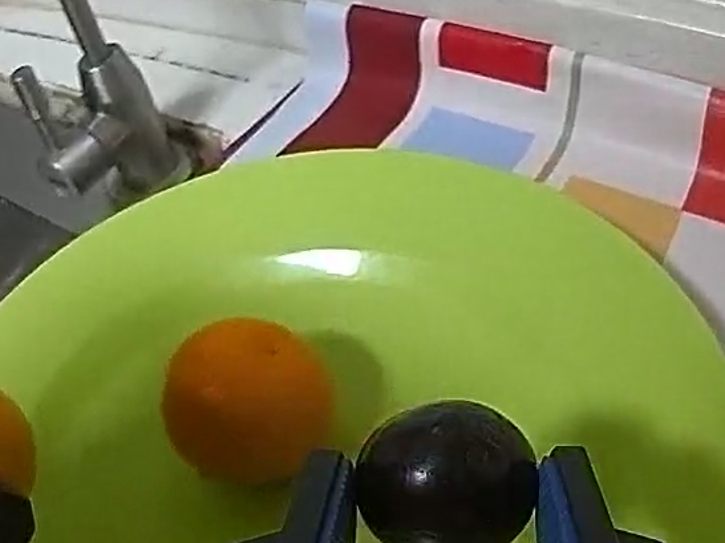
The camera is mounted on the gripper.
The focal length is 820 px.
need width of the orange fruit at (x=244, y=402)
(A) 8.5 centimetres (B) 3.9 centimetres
(B)

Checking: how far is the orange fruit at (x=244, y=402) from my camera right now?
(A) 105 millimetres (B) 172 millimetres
(B)

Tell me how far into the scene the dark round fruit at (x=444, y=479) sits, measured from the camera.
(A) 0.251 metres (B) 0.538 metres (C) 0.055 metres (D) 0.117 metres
(D)

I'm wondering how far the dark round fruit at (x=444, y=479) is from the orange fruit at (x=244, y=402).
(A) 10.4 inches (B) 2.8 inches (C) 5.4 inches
(B)

